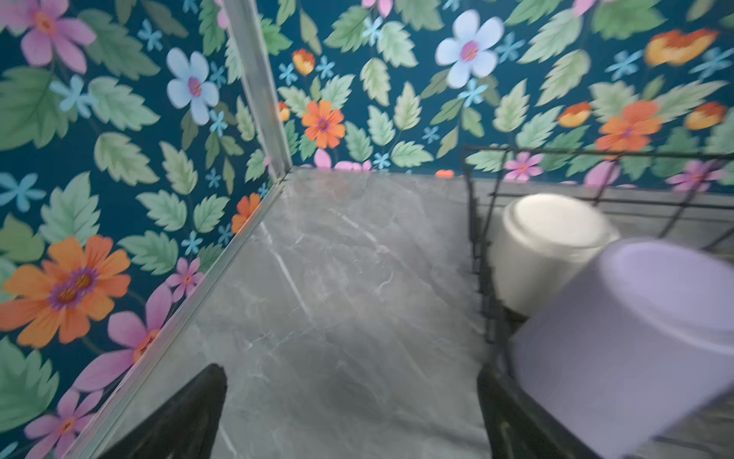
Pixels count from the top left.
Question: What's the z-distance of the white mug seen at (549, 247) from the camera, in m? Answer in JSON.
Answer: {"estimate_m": 0.205}

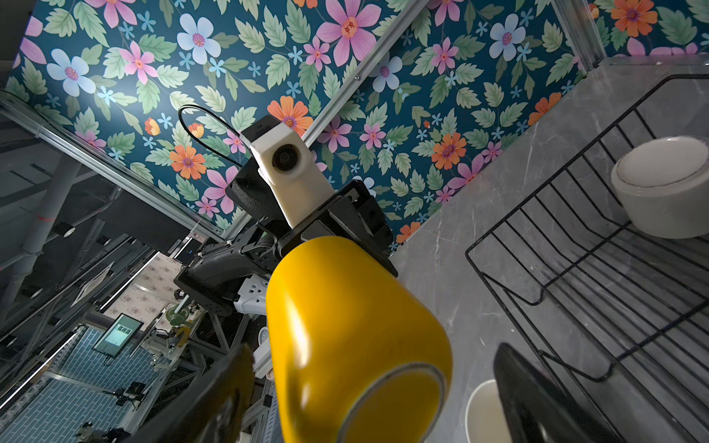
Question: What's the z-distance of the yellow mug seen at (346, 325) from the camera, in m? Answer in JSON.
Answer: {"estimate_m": 0.098}

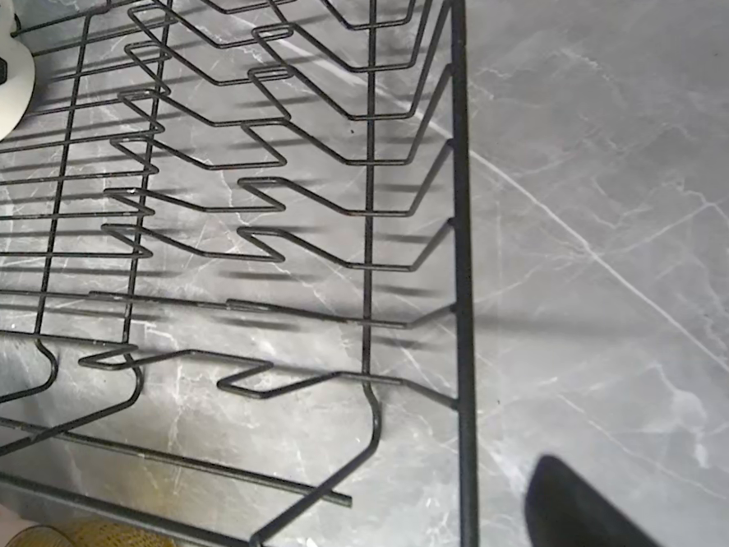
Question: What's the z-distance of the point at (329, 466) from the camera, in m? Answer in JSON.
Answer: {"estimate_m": 0.303}

